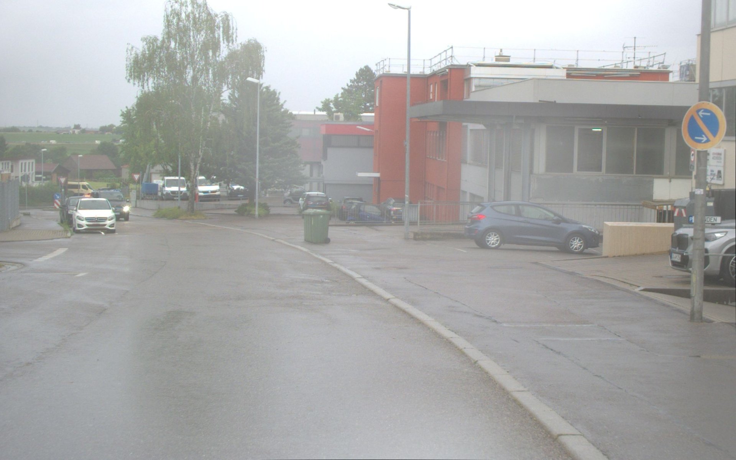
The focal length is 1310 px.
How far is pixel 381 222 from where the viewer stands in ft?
213

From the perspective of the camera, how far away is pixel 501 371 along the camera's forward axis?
12025 millimetres

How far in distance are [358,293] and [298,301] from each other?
1.99 m

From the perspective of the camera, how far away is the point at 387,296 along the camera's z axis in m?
21.5

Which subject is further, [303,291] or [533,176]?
[533,176]

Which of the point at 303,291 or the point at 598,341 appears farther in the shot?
the point at 303,291

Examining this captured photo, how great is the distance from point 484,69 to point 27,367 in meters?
61.1

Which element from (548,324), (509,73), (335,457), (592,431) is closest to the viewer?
(335,457)

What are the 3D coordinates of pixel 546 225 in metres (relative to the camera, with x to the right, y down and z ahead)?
(5.32, 0.00, 38.73)

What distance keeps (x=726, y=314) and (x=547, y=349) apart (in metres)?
5.12

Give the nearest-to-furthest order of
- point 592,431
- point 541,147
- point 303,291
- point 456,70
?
point 592,431, point 303,291, point 541,147, point 456,70

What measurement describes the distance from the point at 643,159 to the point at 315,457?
4699 centimetres

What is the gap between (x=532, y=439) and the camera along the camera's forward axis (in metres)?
8.67

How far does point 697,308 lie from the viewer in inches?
713

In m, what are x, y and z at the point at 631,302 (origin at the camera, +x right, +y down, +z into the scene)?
(3.83, 1.10, 18.88)

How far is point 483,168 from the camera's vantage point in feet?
232

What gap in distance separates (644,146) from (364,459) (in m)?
47.0

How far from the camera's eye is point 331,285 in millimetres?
23920

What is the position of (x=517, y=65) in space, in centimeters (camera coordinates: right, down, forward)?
(863, -902, 7466)

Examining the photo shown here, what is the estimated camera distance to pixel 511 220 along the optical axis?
38.6 m

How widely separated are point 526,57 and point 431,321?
2361 inches

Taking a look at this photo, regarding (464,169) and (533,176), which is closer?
(533,176)

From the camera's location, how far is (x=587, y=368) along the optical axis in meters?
12.1
